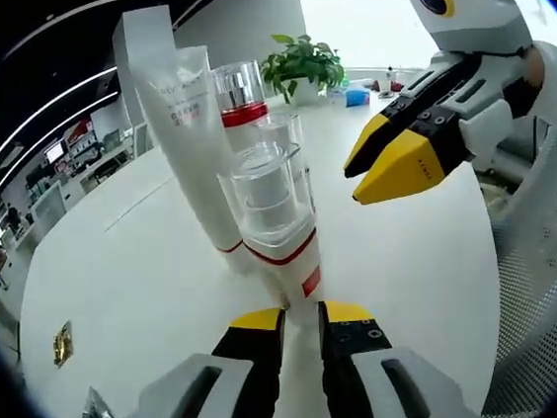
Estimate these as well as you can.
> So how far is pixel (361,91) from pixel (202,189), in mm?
765 mm
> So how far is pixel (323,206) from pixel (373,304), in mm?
135 mm
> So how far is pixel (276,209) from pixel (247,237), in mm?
20 mm
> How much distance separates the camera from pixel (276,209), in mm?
74 mm
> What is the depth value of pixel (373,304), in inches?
5.3 in
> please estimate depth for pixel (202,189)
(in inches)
5.3 in
